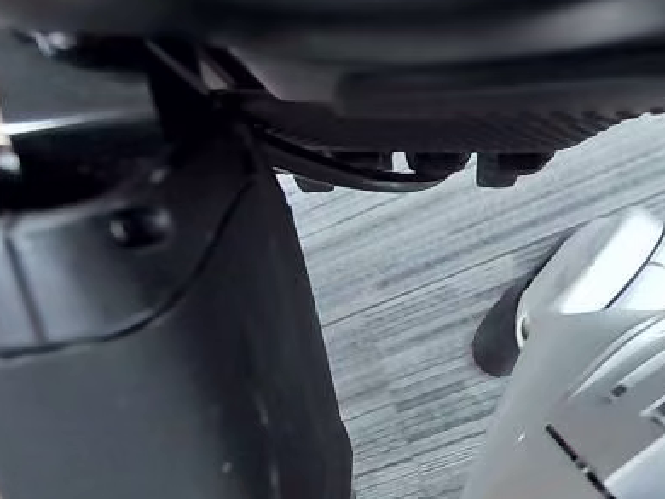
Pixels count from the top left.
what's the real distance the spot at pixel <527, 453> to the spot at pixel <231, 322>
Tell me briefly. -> Somewhere around 12.5cm.
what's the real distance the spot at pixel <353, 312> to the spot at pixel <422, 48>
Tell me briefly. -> Somewhere around 56.8cm.
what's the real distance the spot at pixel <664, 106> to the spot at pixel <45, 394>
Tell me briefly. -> Somewhere around 7.7cm.
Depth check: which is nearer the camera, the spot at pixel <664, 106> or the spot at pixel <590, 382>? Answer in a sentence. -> The spot at pixel <664, 106> is closest.
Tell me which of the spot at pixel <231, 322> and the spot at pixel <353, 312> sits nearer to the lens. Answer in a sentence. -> The spot at pixel <231, 322> is nearer.
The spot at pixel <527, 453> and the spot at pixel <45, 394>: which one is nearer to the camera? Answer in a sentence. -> I'd say the spot at pixel <45, 394>.
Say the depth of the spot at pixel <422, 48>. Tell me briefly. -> 5.1cm, roughly.
